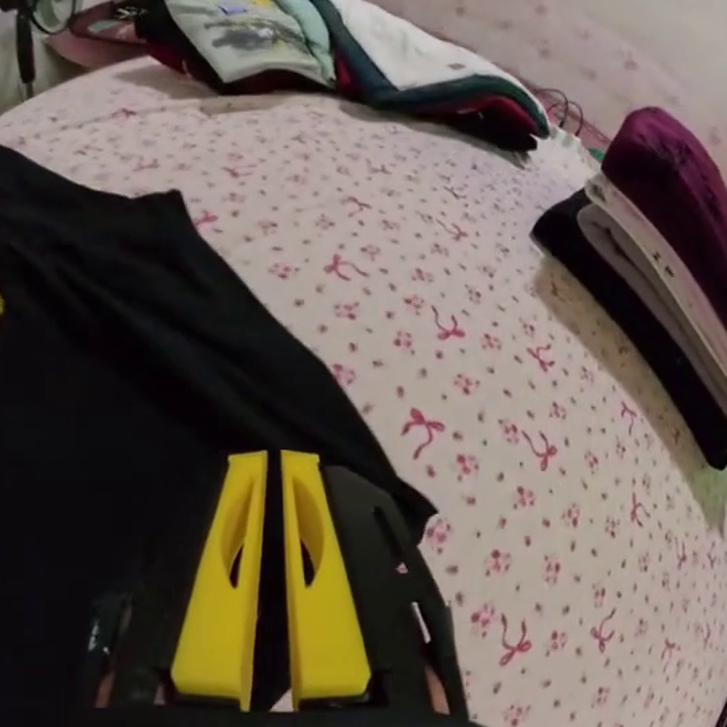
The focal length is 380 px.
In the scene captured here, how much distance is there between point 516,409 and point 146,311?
25.6 cm

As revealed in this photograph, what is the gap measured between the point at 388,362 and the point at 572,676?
251 mm

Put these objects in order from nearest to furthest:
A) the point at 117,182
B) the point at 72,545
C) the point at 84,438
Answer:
the point at 72,545, the point at 84,438, the point at 117,182

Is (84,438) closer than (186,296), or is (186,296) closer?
(84,438)

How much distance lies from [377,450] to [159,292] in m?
0.158

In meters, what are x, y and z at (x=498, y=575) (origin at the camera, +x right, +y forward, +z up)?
(0.089, 0.201, -0.120)

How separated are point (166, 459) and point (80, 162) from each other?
0.346 meters

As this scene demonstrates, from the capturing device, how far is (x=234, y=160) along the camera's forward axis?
13.38 inches

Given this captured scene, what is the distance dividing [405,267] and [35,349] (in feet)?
0.898

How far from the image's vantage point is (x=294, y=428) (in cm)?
19.0

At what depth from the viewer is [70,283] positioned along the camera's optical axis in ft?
0.638

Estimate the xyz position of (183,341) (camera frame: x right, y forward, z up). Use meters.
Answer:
(-0.098, 0.194, 0.016)

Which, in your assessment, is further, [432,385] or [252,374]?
[432,385]

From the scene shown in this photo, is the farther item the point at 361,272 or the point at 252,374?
the point at 361,272

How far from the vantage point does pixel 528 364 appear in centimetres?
30.3

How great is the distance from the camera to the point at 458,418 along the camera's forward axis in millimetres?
249

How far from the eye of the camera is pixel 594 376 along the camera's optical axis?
33.2cm

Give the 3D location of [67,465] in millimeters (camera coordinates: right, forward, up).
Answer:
(-148, 145, -45)

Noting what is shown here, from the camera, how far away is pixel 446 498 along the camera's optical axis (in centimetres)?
21.5

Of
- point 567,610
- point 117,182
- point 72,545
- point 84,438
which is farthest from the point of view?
point 117,182

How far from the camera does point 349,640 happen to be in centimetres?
5.7

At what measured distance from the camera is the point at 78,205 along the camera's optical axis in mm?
242

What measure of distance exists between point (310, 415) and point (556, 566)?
19.4 centimetres
